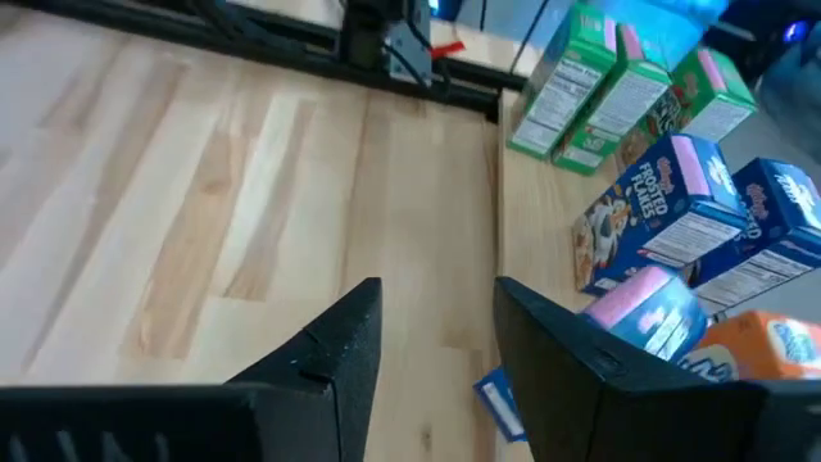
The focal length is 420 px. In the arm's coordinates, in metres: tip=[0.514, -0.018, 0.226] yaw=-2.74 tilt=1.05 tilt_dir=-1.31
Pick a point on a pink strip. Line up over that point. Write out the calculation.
Pink strip: at (697, 186)
Spot straight below the gripper: (345, 457)
Offset right in the image ≈ 0.184 m
Offset up in the image ≈ 0.128 m
Image right, in the arm's axes = (cos(yaw), sin(yaw)) = (cos(-2.74), sin(-2.74)) = (-0.920, -0.391)
Image up, in the arm's axes = (-sin(yaw), cos(yaw)) = (0.391, -0.920)
Move = offset right · image right + offset up · image up = 0.184 · (-0.920, -0.391) + 0.128 · (0.391, -0.920) = (-0.119, -0.190) m
Goal = tip + move = (0.514, -0.018) + (-0.119, -0.190) = (0.395, -0.208) m
Distance to move = √((-0.119)² + (-0.190)²) = 0.224 m
Lined up already (within 0.02 m)? 0.224 ≥ 0.02, so no
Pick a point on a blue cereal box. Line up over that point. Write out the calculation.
Blue cereal box: at (668, 213)
Spot straight below the gripper: (345, 457)
Offset right in the image ≈ 0.176 m
Offset up in the image ≈ 0.121 m
Image right, in the arm's axes = (cos(yaw), sin(yaw)) = (cos(-2.74), sin(-2.74)) = (-0.920, -0.391)
Image up, in the arm's axes = (-sin(yaw), cos(yaw)) = (0.391, -0.920)
Move = offset right · image right + offset up · image up = 0.176 · (-0.920, -0.391) + 0.121 · (0.391, -0.920) = (-0.115, -0.180) m
Goal = tip + move = (0.514, -0.018) + (-0.115, -0.180) = (0.399, -0.198) m
Distance to move = √((-0.115)² + (-0.180)²) = 0.214 m
Lined up already (within 0.02 m)? 0.214 ≥ 0.02, so no
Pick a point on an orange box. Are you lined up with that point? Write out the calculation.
Orange box: at (760, 345)
Spot straight below the gripper: (345, 457)
Offset right in the image ≈ 0.185 m
Offset up in the image ≈ 0.031 m
Image right, in the arm's axes = (cos(yaw), sin(yaw)) = (cos(-2.74), sin(-2.74)) = (-0.920, -0.391)
Image up, in the arm's axes = (-sin(yaw), cos(yaw)) = (0.391, -0.920)
Move = offset right · image right + offset up · image up = 0.185 · (-0.920, -0.391) + 0.031 · (0.391, -0.920) = (-0.158, -0.101) m
Goal = tip + move = (0.514, -0.018) + (-0.158, -0.101) = (0.356, -0.119) m
Distance to move = √((-0.158)² + (-0.101)²) = 0.188 m
Lined up (within 0.02 m)? 0.188 ≥ 0.02, so no
